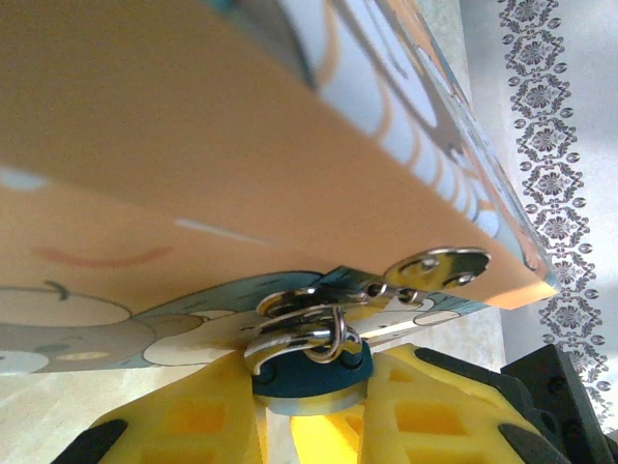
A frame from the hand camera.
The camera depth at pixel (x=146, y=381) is 5 inches.
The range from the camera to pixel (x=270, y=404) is 3 inches.
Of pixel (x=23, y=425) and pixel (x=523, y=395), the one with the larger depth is pixel (x=523, y=395).
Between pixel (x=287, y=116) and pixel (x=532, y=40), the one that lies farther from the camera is pixel (x=532, y=40).
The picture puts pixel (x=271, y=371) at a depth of 3 inches.
